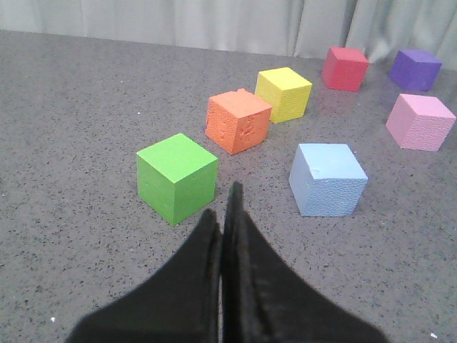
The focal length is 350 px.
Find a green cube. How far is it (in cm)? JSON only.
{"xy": [176, 171], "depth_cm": 33.8}
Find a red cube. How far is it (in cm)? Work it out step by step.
Position in the image: (345, 64)
Edges: (340, 89), (350, 48)
Size in the image = √((350 − 340)² + (89 − 48)²) = 42 px
Actual size ≈ 7.9 cm
Distance from the camera = focal length × actual size ÷ size in the image = 350 × 7.9 ÷ 42 = 65.8 cm
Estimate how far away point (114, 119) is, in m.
0.502
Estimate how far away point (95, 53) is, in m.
0.667
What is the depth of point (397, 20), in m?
0.738
